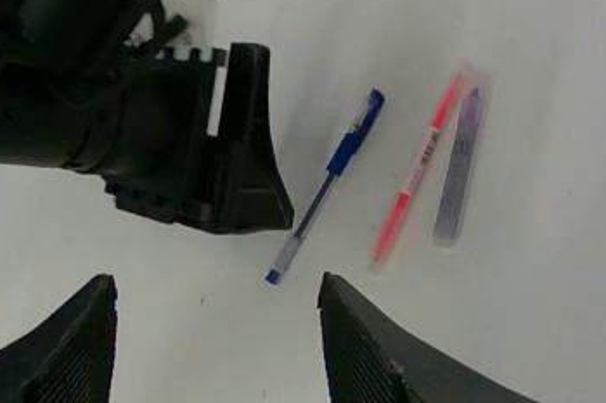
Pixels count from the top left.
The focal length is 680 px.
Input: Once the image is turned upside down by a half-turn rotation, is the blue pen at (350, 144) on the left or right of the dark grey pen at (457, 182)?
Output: Right.
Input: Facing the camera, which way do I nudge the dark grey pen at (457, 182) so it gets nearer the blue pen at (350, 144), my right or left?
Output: Right.
